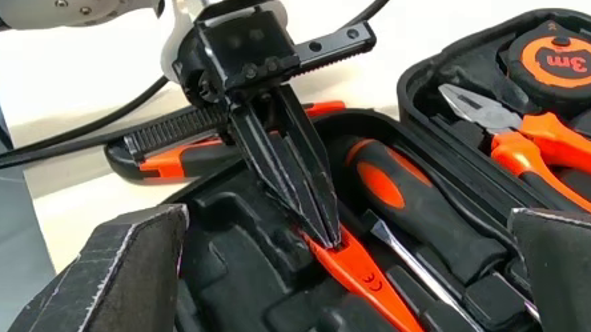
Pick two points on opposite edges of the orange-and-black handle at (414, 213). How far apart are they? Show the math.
Physical span ≈ 2.3 cm
Edge pixels: (402, 229), (435, 189)
Apparent span = √((435 − 402)² + (229 − 189)²) = 52 px
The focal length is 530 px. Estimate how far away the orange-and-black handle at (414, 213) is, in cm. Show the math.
Depth = focal length × physical span ÷ apparent span = 530 × 2.3 ÷ 52 = 23.4 cm
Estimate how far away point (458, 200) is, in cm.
23.3
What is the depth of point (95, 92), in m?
0.35
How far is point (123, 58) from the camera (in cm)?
37.0
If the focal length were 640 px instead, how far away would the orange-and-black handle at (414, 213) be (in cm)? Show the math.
Depth = focal length × physical span ÷ apparent span = 640 × 2.3 ÷ 52 = 28.3 cm
